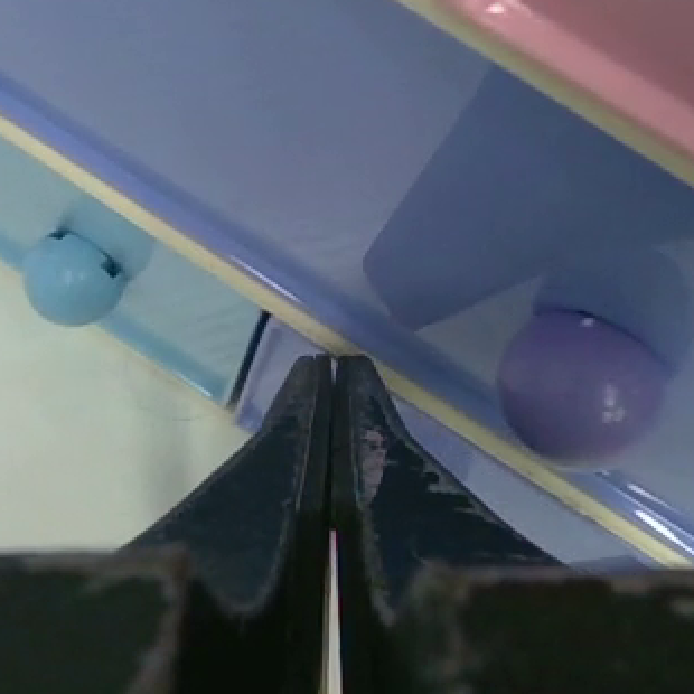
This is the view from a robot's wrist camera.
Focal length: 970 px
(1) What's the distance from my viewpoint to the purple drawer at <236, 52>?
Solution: 4.3 inches.
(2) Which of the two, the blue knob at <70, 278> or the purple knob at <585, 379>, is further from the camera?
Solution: The blue knob.
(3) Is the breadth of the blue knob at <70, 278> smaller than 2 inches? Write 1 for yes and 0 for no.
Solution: 1
